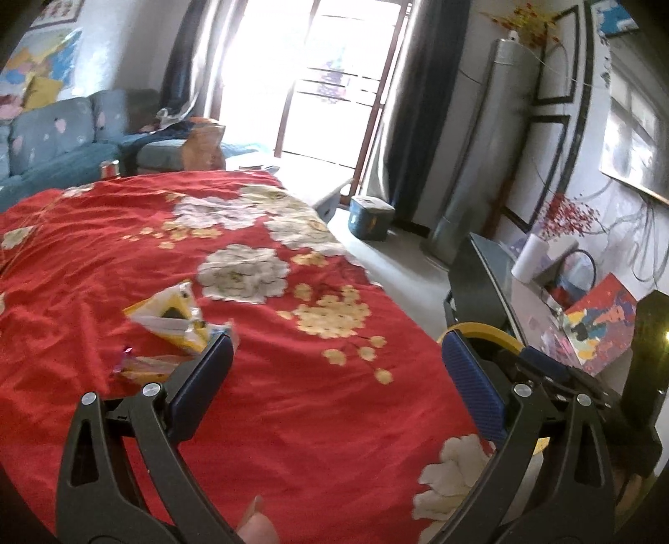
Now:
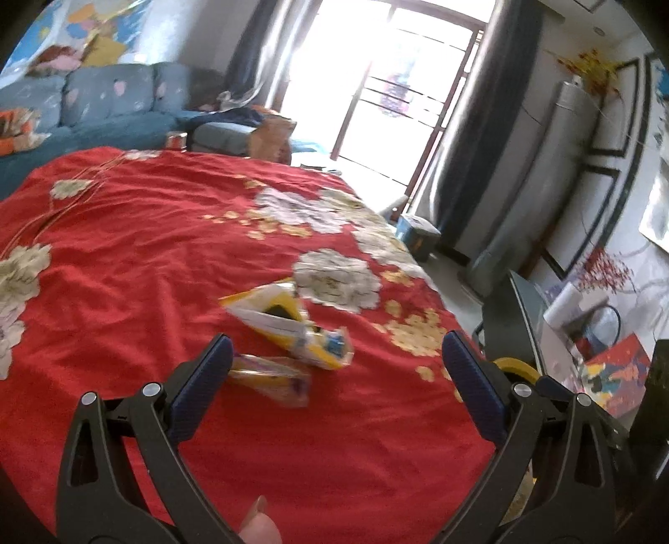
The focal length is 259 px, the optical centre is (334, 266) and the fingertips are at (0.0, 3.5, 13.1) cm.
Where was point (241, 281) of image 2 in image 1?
[149, 291]
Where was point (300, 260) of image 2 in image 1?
[206, 260]
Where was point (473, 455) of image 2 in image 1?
[404, 445]
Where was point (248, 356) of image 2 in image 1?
[140, 358]
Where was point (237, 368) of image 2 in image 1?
[130, 369]
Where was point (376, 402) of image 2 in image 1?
[275, 393]
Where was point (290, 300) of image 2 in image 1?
[180, 300]
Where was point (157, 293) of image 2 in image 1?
[79, 315]
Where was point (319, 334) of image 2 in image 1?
[203, 329]
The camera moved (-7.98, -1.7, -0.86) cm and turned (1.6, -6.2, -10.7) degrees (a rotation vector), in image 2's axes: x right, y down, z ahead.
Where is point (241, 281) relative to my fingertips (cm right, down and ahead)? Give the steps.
Match in image 1: (149, 291)
Lens distortion: too large to triangulate
Estimated depth: about 25.2 cm
Right of the camera: about -9.5 cm
Down from the camera: about 1.5 cm
Offset = (right, down, depth) - fingertips = (-9.5, 1.5, 25.2) - (0.0, 3.5, 13.1) = (-9.5, -2.0, 12.1) cm
Between the fingers? no
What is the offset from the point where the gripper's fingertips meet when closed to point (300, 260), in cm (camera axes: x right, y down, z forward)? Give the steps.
Match in image 1: (206, 260)
Lens distortion: too large to triangulate
Estimated depth: about 31.4 cm
Right of the camera = (x - centre x) * depth / focal length = (300 - 334) * 31.4 / 259 = -4.1 cm
Down from the camera = (y - centre y) * depth / focal length = (260 - 266) * 31.4 / 259 = -0.7 cm
Offset = (right, down, depth) - fingertips = (-4.1, -0.7, 31.4) - (0.0, 3.5, 13.1) = (-4.1, -4.2, 18.3) cm
Between the fingers? no
